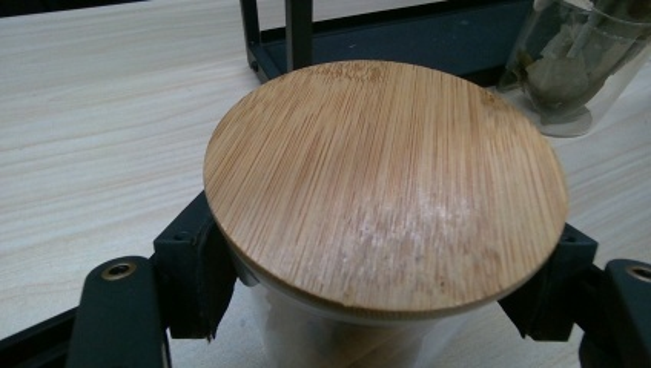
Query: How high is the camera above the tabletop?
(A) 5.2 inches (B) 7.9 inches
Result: (A) 5.2 inches
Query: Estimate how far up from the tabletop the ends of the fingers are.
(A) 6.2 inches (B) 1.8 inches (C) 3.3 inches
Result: (B) 1.8 inches
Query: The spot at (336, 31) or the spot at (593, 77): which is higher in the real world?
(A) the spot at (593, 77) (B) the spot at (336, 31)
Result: (A) the spot at (593, 77)
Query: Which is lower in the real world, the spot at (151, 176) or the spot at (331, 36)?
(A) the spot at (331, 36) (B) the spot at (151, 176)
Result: (B) the spot at (151, 176)
